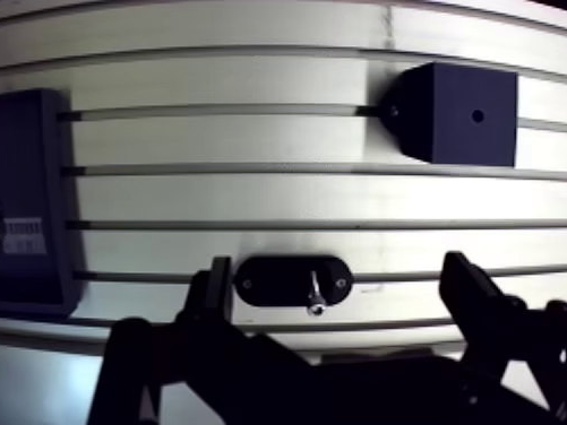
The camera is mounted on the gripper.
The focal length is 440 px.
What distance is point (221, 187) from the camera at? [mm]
367 mm
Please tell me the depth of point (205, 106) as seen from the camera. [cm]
35.7 cm
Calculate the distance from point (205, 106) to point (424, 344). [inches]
12.3 in
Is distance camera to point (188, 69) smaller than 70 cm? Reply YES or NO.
YES
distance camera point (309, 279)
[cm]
37.4 cm
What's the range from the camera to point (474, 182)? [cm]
37.7 cm
